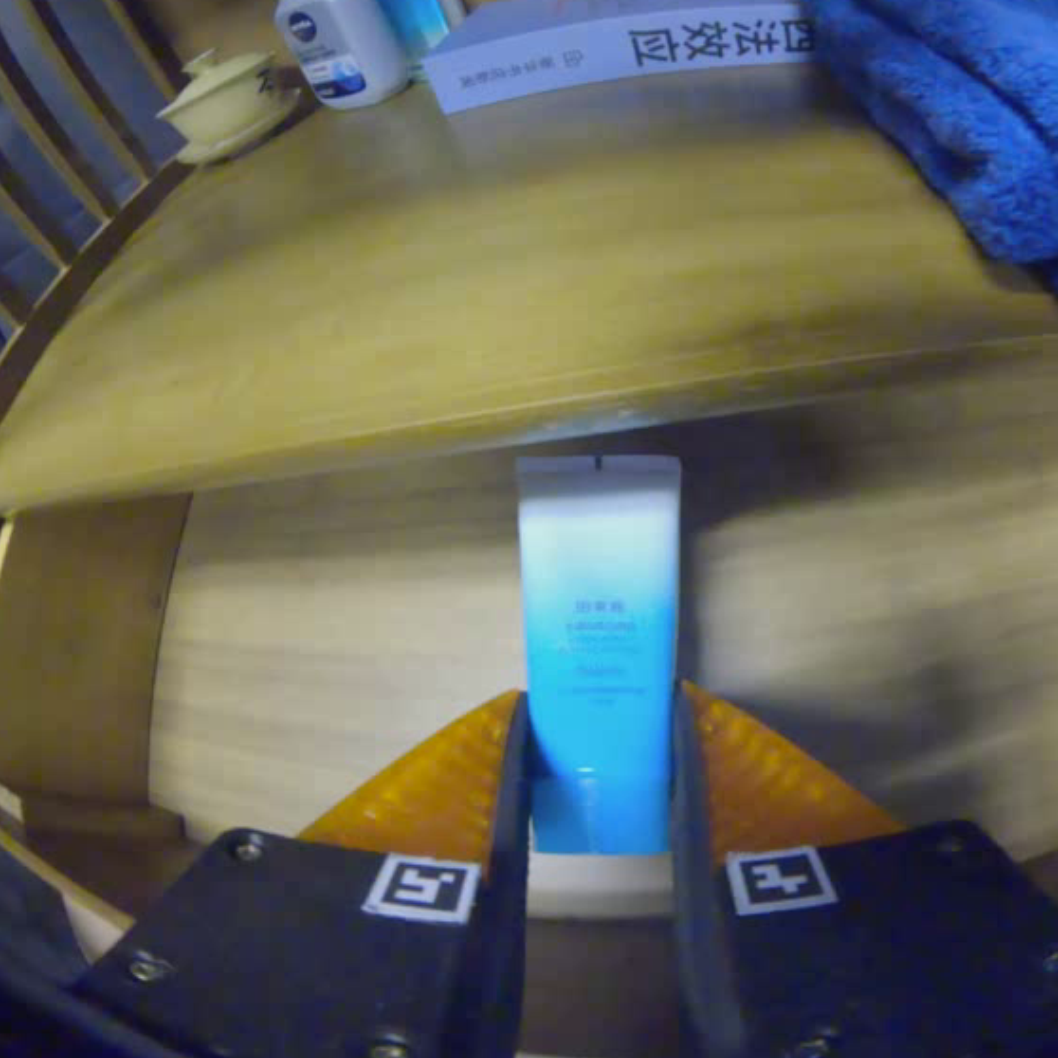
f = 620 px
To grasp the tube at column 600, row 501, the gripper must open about 1.3 inches.
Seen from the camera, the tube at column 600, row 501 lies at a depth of 5.2 inches.
